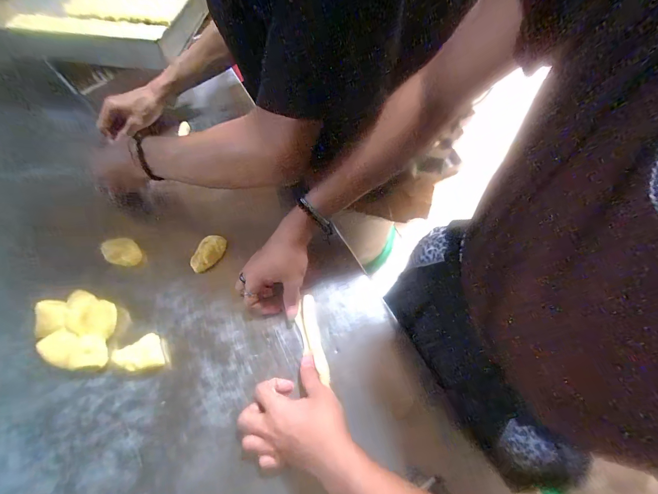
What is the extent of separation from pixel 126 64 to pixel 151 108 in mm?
187

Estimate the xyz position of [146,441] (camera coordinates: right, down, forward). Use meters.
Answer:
(-0.213, 0.228, 0.372)

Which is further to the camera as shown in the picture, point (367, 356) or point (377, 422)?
point (367, 356)

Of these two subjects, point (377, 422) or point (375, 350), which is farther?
point (375, 350)

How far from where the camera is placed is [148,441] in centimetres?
37.2

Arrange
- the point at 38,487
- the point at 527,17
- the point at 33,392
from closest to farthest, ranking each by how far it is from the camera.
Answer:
the point at 527,17 → the point at 38,487 → the point at 33,392

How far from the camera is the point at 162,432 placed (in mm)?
376

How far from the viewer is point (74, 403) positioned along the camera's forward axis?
392 millimetres

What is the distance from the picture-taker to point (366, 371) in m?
0.400

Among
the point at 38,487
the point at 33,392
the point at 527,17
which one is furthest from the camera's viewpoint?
the point at 33,392

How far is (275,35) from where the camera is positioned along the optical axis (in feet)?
1.466

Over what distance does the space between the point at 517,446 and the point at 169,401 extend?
0.389 m

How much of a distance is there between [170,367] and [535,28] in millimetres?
504

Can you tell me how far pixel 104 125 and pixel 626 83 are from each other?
69.5cm

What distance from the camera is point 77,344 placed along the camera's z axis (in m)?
0.403

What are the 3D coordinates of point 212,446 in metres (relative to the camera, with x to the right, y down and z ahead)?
(-0.135, 0.231, 0.368)

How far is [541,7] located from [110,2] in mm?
952

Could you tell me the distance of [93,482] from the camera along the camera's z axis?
35.4cm

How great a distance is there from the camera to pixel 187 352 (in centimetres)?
41.8

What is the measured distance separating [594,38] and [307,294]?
0.375 metres

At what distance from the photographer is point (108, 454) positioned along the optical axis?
0.367m

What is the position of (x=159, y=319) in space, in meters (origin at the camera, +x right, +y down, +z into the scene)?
(-0.238, 0.101, 0.444)
